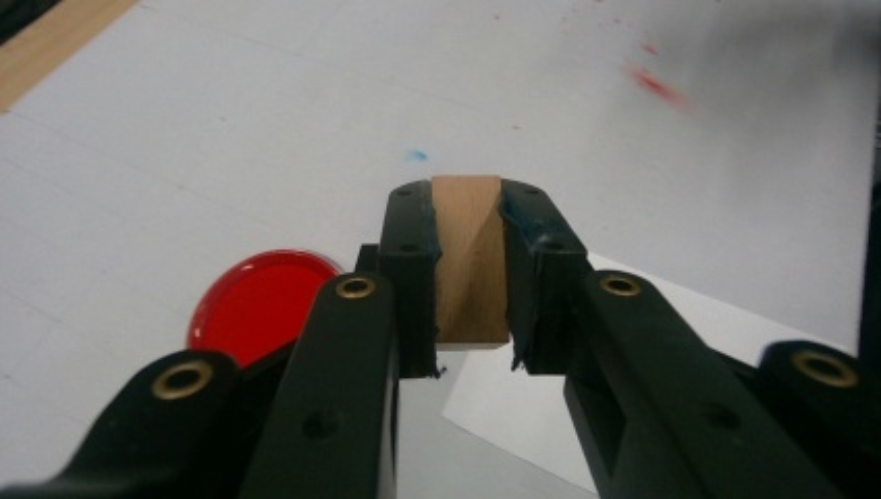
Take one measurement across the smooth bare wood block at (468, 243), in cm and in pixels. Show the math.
True size ≈ 4.0 cm
Endpoints: (466, 174), (473, 349)
Size in the image = sqrt((473 - 466)^2 + (349 - 174)^2) = 175 px
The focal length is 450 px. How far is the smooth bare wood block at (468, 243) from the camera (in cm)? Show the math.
Depth = focal length * true size / size in the image = 450 * 4.0 / 175 = 10.3 cm
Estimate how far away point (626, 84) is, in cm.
27.5
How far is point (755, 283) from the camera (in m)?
0.211
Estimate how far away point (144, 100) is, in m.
0.294
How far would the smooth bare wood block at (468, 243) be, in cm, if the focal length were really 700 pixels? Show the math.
Depth = focal length * true size / size in the image = 700 * 4.0 / 175 = 16.0 cm
